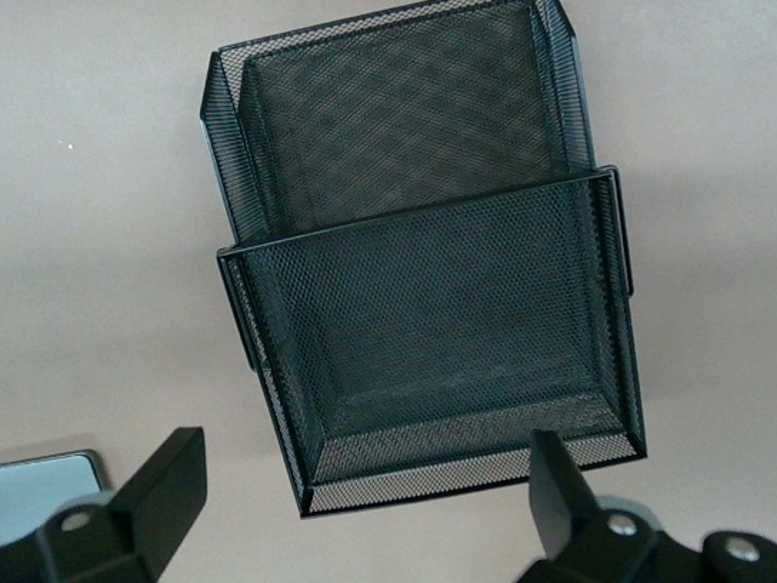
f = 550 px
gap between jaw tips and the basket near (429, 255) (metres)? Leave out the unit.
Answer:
0.333
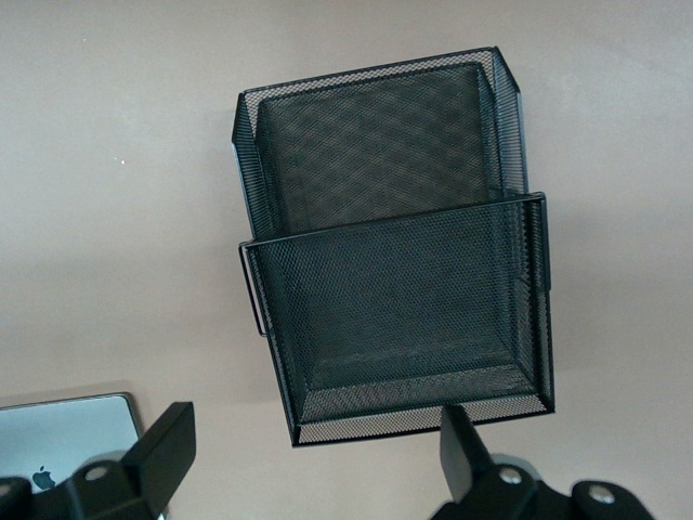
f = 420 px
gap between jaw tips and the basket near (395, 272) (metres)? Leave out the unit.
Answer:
0.345
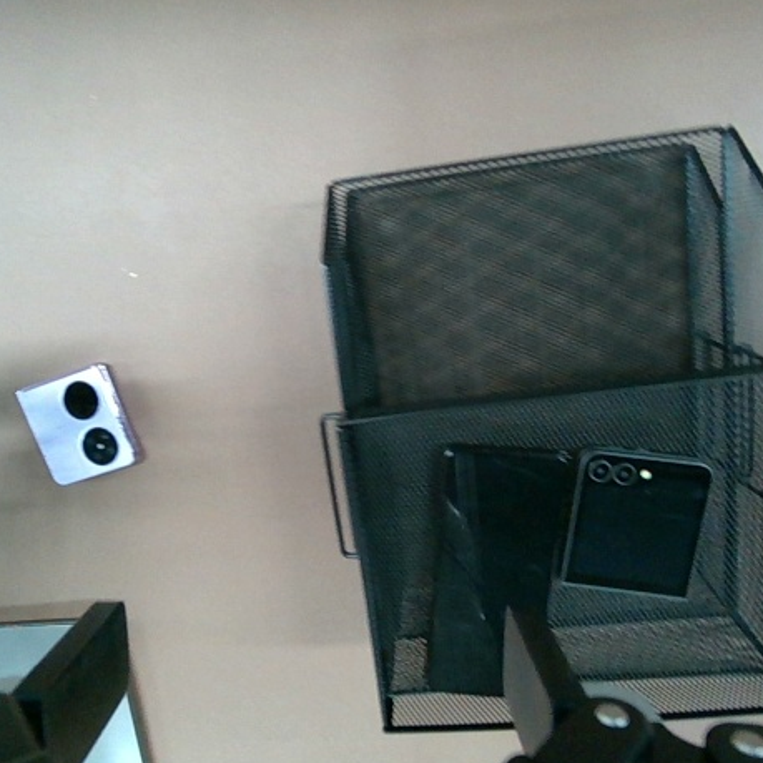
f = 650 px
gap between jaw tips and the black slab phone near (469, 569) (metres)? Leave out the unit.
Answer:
0.231
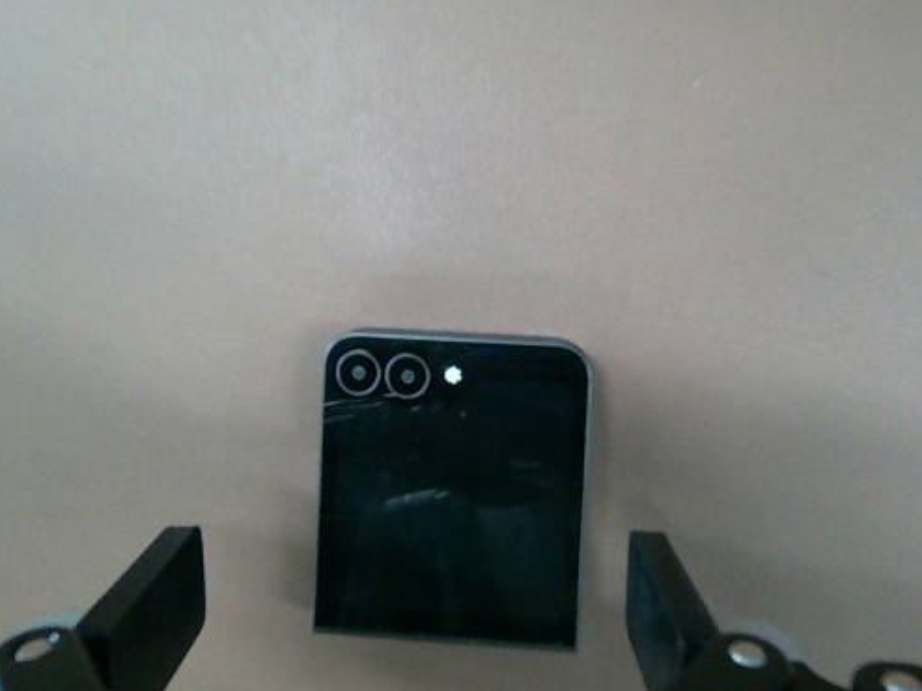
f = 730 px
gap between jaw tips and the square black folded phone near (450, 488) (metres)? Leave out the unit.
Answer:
0.034
